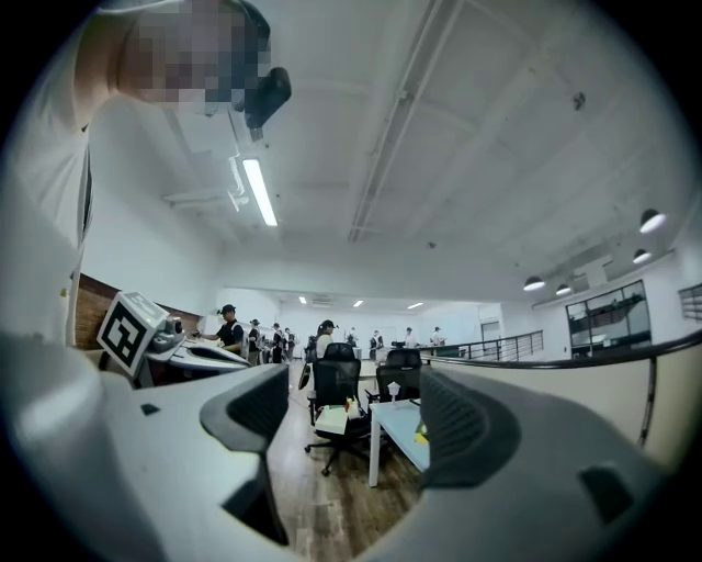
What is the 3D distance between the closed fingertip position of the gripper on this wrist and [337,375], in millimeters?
1856

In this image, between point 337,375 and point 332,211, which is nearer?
point 337,375

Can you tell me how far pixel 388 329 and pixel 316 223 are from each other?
3.473 m

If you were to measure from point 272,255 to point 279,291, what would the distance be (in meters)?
0.823

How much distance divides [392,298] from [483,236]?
294.2 cm

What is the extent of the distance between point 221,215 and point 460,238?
17.520 ft

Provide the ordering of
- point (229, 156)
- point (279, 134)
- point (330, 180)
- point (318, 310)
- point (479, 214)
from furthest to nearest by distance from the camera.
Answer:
point (318, 310) → point (479, 214) → point (330, 180) → point (279, 134) → point (229, 156)

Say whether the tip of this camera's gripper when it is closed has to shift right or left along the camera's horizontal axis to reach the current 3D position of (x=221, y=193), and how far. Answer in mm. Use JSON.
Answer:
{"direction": "left", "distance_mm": 1651}

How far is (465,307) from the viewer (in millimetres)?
4986

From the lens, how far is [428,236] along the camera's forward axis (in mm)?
3785

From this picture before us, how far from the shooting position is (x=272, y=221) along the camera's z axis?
7.457 ft

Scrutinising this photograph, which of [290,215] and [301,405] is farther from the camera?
[290,215]

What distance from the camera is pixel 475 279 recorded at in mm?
4057

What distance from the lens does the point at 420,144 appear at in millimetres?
1798

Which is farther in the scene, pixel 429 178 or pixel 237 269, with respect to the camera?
pixel 237 269

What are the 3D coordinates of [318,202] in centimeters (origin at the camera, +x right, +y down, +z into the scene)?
(-59.6, -139.6, 272.5)

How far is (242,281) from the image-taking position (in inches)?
122.05

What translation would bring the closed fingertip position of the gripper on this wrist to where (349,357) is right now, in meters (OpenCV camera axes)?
(-0.028, 0.799, 1.658)

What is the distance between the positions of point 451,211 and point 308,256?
10.294ft

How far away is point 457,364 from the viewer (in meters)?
1.260

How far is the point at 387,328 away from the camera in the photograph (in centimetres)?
467.7

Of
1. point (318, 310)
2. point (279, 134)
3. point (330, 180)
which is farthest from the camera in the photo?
point (318, 310)

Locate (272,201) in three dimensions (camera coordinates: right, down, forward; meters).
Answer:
(-1.404, -1.411, 2.579)

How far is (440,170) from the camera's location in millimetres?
2158

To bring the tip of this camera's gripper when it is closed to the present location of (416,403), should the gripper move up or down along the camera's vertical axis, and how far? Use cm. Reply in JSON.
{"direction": "down", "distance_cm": 84.9}

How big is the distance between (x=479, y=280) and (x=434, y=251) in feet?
5.495

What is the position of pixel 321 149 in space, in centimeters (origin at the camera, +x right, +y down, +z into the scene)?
(-40.0, -172.9, 181.6)
